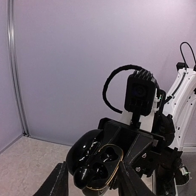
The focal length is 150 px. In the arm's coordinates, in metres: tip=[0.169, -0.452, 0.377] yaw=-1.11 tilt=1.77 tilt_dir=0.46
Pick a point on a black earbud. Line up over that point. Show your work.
Black earbud: pixel (82, 175)
Spot straight below the gripper: (93, 181)
Offset right in the picture ≈ -0.007 m
Offset up in the picture ≈ 0.001 m
Picture right, in the arm's axes = (cos(yaw), sin(yaw)) = (cos(-1.11), sin(-1.11)) = (0.445, -0.896)
Picture up, in the arm's axes = (-sin(yaw), cos(yaw)) = (0.896, 0.445)
Move = offset right × picture right + offset up × picture up = -0.007 × (0.445, -0.896) + 0.001 × (0.896, 0.445) = (-0.002, 0.007) m
New position = tip + move = (0.169, -0.452) + (-0.002, 0.007) = (0.167, -0.445) m
Distance to move = √((-0.002)² + 0.007²) = 0.007 m
Lined up before moving (within 0.02 m)? 0.007 < 0.02, so yes
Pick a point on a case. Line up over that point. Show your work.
Case: pixel (103, 160)
Spot straight below the gripper: (93, 181)
Offset right in the picture ≈ 0.010 m
Offset up in the picture ≈ 0.024 m
Picture right, in the arm's axes = (cos(yaw), sin(yaw)) = (cos(-1.11), sin(-1.11)) = (0.445, -0.896)
Picture up, in the arm's axes = (-sin(yaw), cos(yaw)) = (0.896, 0.445)
Move = offset right × picture right + offset up × picture up = 0.010 × (0.445, -0.896) + 0.024 × (0.896, 0.445) = (0.026, 0.002) m
New position = tip + move = (0.169, -0.452) + (0.026, 0.002) = (0.195, -0.450) m
Distance to move = √(0.026² + 0.002²) = 0.026 m
Lined up before moving (within 0.02 m)? 0.026 ≥ 0.02, so no
